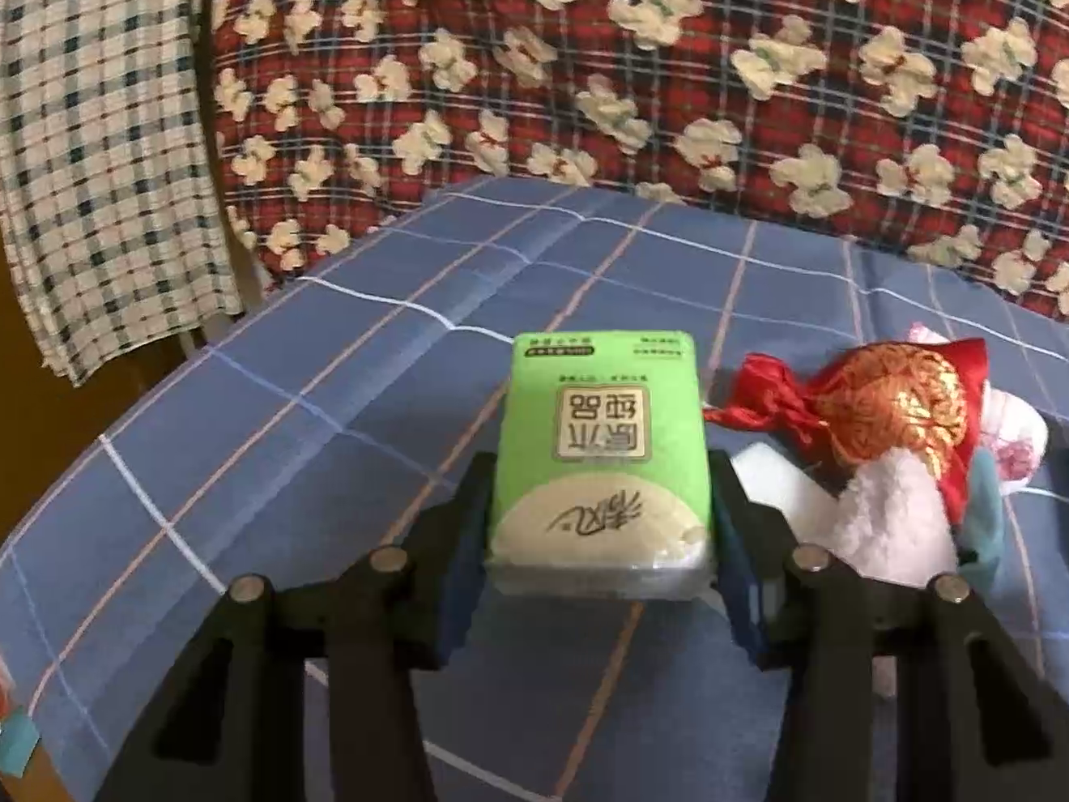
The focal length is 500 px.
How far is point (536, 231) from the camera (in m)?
0.39
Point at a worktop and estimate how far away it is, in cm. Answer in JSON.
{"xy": [291, 433], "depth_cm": 19.2}
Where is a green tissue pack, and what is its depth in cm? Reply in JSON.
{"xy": [602, 466], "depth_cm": 10.6}
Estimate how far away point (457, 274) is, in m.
0.32
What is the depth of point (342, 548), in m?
0.15
